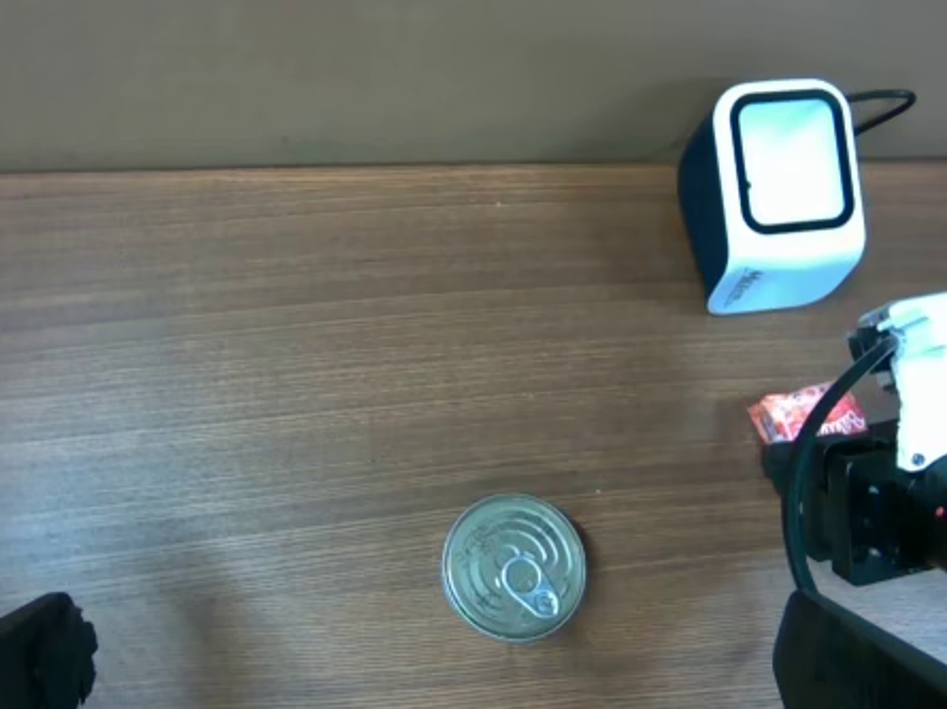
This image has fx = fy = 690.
1. To get my fingers lined up with the can at [513, 567], which way and how far do I move sideways (centimetres)?
4.2 centimetres right
2. Please tell me the depth of the can at [513, 567] as seen from the camera. (Unit: centimetres)
about 36.0 centimetres
